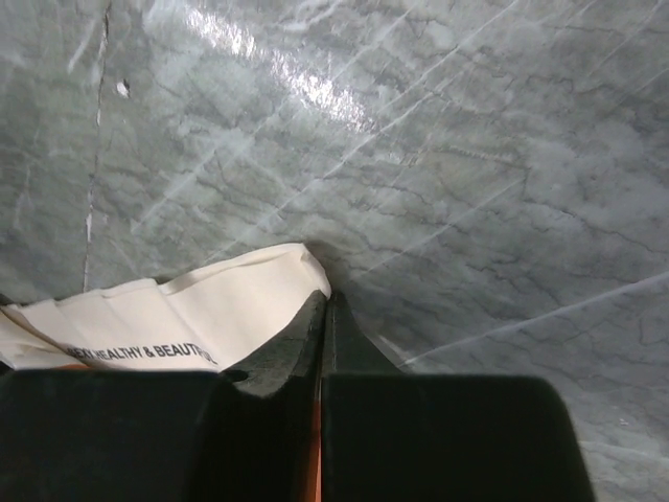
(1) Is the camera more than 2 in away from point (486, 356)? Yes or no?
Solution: yes
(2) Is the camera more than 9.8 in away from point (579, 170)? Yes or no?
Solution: no
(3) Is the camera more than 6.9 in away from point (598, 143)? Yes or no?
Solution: no
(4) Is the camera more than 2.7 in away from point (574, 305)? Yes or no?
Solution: yes
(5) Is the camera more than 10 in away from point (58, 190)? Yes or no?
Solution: no
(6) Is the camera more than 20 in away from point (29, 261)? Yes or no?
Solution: no
